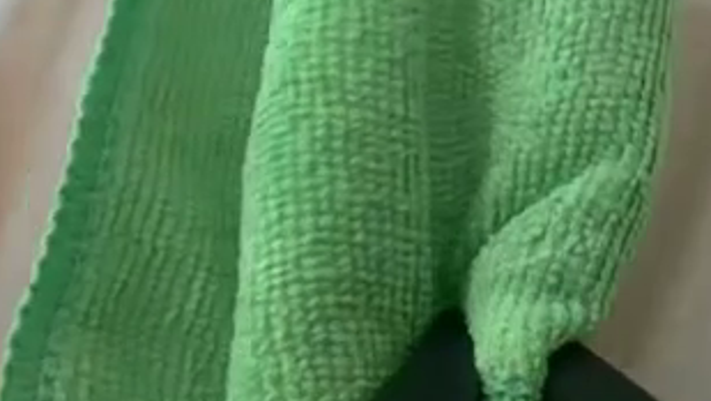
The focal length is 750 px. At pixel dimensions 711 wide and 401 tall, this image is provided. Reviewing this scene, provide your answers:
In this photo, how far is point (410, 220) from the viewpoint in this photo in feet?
0.315

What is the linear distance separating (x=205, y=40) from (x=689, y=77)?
0.078m

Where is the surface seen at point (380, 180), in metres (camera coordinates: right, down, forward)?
(0.004, -0.002, 0.096)

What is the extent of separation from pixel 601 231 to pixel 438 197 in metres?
0.022

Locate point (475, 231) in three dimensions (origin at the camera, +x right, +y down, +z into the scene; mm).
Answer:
(16, 4, 98)

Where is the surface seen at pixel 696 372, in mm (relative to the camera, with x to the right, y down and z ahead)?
(52, 26, 108)

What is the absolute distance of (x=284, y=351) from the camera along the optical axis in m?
0.092

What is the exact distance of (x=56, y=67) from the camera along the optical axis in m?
0.123

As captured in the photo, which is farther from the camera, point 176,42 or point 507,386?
point 176,42

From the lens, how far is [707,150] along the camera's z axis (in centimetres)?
11.7

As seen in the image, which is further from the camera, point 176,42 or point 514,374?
point 176,42

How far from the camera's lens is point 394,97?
0.326ft

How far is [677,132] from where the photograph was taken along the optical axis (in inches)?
4.62

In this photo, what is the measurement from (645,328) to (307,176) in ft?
0.187

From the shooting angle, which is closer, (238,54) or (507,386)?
(507,386)

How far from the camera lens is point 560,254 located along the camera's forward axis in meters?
0.092

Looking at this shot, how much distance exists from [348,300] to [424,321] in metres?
0.010

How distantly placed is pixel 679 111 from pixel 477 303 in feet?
0.173

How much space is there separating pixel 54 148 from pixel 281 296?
4.9 centimetres

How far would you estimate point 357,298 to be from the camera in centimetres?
9.3

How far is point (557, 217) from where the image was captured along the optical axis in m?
0.095
